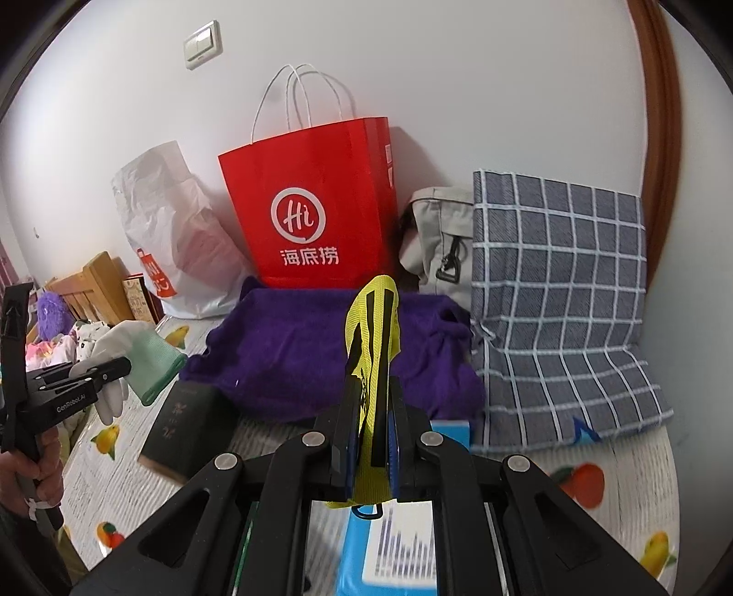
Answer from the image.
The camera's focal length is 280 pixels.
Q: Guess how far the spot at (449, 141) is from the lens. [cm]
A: 36.0 centimeters
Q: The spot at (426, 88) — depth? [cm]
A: 31.1 centimeters
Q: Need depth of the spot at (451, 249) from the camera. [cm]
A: 35.2 centimeters
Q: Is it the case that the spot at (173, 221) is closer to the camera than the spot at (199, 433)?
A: No
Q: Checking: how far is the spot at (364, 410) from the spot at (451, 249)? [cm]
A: 29.6 centimeters
